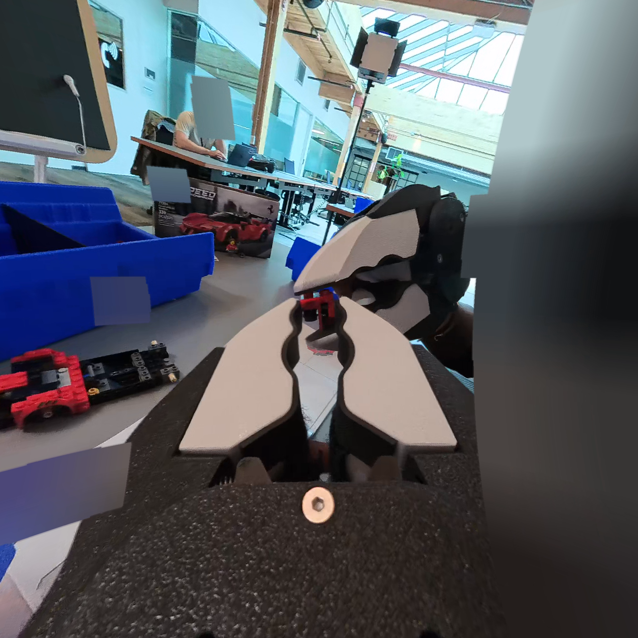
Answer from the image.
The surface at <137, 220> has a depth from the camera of 2.708 meters.
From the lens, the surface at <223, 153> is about 2.827 meters away.
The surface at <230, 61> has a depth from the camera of 4.621 meters.
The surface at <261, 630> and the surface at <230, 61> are 6.589 meters apart.
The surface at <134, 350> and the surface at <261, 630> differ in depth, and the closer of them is the surface at <261, 630>.
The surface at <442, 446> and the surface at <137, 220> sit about 3.398 meters from each other.
